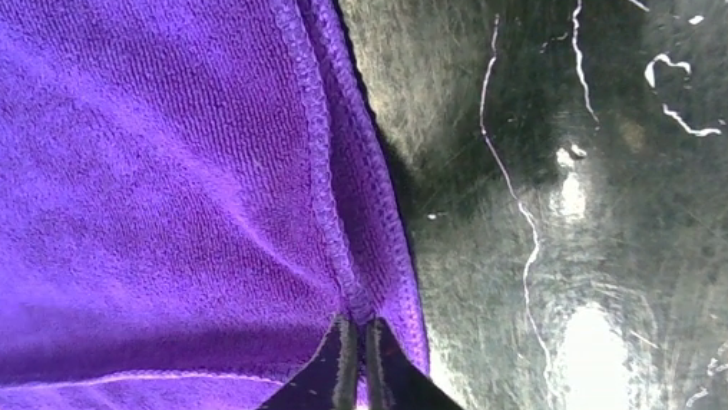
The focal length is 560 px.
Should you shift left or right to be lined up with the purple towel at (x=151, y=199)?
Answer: Left.
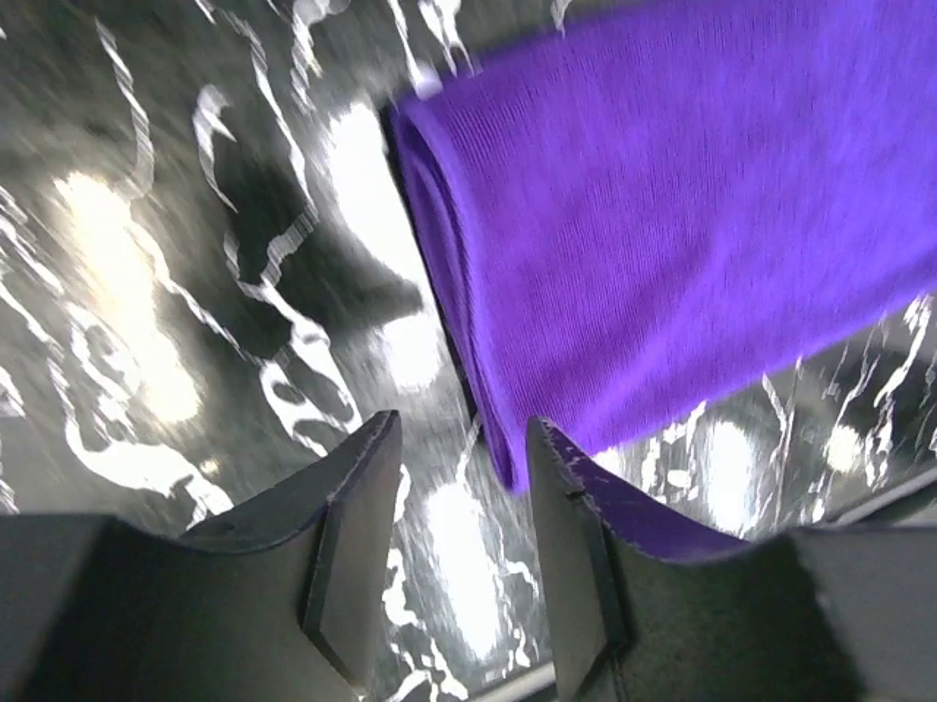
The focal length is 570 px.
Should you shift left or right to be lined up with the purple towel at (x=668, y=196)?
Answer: Right.
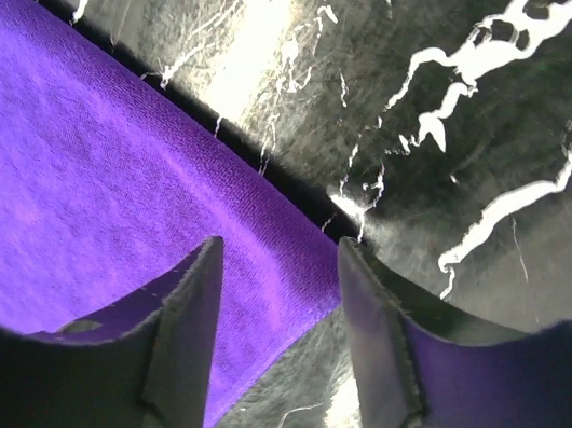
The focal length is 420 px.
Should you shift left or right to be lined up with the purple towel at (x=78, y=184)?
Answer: Left.
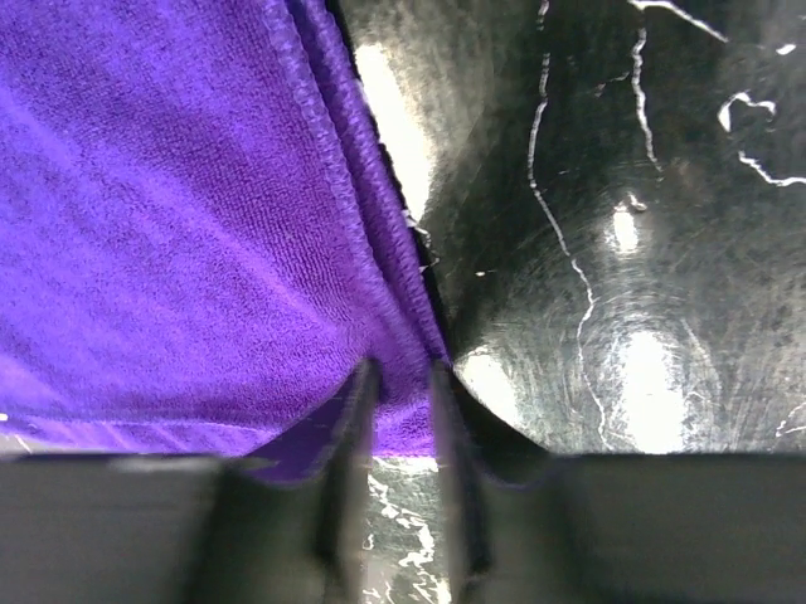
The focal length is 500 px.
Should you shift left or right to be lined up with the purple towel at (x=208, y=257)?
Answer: Left.
